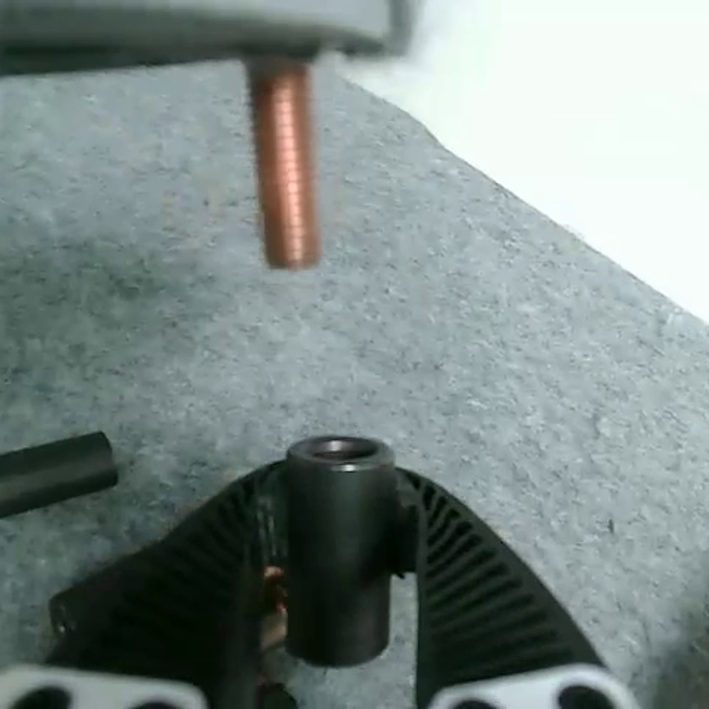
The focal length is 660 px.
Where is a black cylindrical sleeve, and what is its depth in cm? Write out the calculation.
Location: (340, 578)
Endpoints: (341, 437), (343, 665)
Span in the image = sqrt((343 - 341)^2 + (665 - 437)^2) = 228 px
True span: about 3.8 cm
Distance = focal length * true span / span in the image = 660 * 3.8 / 228 = 11.0 cm
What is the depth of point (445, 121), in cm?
47.8
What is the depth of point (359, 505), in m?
0.109
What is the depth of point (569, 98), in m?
0.419
